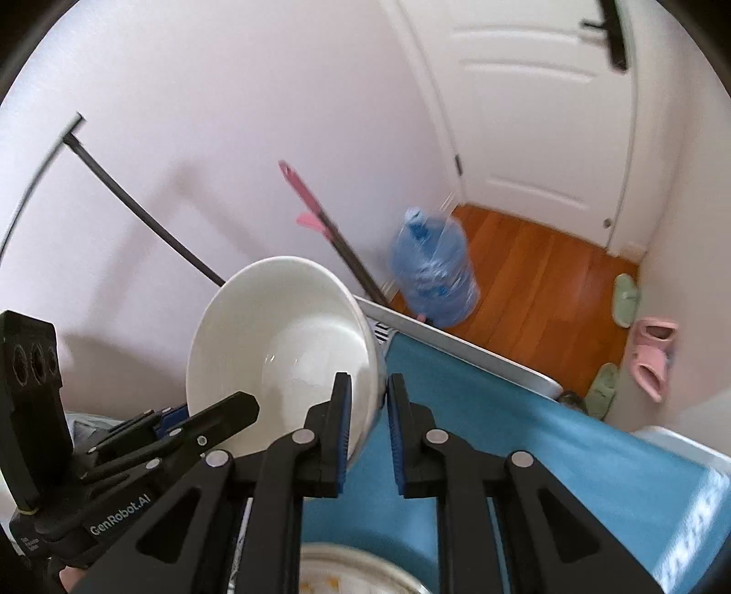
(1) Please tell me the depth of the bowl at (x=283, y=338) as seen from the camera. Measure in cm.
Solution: 13.9
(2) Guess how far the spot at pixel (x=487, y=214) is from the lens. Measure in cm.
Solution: 122.2
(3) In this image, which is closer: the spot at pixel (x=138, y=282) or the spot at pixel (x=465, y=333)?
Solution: spot at pixel (x=138, y=282)
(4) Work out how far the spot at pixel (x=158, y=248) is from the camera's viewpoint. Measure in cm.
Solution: 49.9
